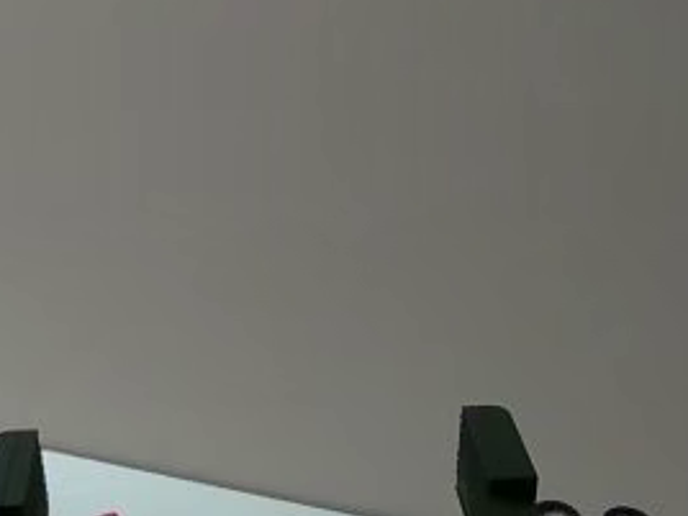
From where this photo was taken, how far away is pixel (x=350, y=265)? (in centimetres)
47.2 cm
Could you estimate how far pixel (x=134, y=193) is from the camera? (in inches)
19.5 in
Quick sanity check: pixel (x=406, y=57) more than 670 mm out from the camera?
No
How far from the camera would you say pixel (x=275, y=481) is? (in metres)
0.535 m
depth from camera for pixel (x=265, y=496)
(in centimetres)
54.1 cm
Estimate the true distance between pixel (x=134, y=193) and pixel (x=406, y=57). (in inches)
6.2 in
